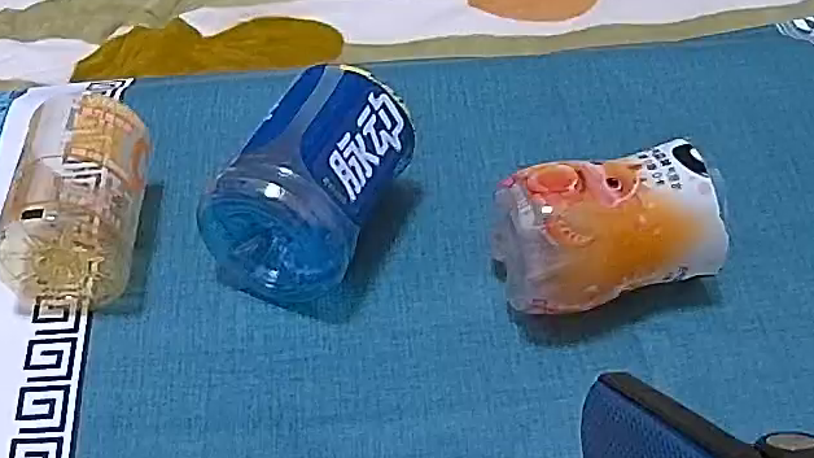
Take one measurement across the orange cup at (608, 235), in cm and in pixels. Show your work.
Actual size ≈ 5.3 cm
Opposite edges: (596, 161), (619, 297)
Apparent size = √((619 − 596)² + (297 − 161)²) = 138 px
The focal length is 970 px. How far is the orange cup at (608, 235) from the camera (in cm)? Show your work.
Distance = focal length × actual size / apparent size = 970 × 5.3 / 138 = 37.3 cm
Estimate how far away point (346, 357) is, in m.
0.379
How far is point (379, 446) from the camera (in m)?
0.349
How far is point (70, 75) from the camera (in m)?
0.852
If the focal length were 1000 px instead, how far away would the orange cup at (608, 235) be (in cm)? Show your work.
Distance = focal length × actual size / apparent size = 1000 × 5.3 / 138 = 38.4 cm
